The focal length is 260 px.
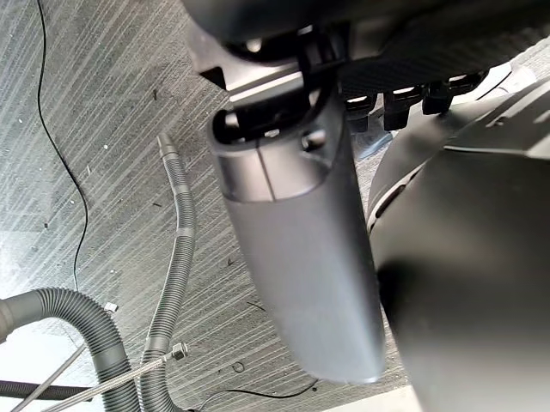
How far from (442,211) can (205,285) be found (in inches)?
32.53

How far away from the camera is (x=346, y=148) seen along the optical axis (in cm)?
4.8

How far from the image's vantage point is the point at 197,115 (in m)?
0.70

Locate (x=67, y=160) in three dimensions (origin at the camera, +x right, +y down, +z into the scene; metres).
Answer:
(-0.654, -0.152, 0.795)

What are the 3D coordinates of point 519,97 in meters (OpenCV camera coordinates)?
(0.094, -0.044, 0.101)

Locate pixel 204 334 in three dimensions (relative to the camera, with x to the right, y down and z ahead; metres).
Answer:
(-0.246, 0.406, 0.846)

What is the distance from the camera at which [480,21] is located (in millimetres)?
48

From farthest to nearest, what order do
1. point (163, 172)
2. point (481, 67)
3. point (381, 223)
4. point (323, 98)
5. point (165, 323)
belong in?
1. point (163, 172)
2. point (165, 323)
3. point (381, 223)
4. point (481, 67)
5. point (323, 98)

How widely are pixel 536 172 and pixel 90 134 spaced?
3.124 feet

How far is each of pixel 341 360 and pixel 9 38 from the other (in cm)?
117.8

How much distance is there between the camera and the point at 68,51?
0.71m

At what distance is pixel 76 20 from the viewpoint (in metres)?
0.69

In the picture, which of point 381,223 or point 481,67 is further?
point 381,223

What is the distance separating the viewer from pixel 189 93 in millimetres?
690

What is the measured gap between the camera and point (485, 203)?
2.41 inches

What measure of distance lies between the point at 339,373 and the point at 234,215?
48 mm

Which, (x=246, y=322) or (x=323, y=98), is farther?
(x=246, y=322)

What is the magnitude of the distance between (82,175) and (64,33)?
0.39 metres

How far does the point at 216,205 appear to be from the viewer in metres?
0.75

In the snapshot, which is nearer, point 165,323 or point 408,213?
point 408,213

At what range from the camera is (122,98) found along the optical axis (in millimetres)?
716

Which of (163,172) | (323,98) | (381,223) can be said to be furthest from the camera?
(163,172)

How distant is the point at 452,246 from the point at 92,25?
96.9 centimetres
